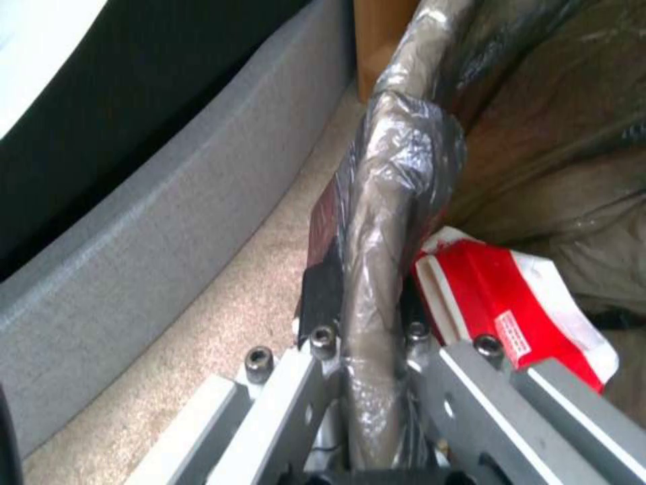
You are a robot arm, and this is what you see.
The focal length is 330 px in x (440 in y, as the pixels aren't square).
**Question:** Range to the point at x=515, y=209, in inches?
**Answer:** It's about 9.3 inches away.

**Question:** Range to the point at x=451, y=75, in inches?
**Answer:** It's about 5.5 inches away.

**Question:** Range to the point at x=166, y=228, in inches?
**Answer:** It's about 15.7 inches away.

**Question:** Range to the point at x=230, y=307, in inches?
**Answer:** It's about 18.6 inches away.

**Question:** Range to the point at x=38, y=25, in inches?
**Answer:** It's about 9.6 inches away.

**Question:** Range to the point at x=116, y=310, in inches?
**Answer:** It's about 15.7 inches away.

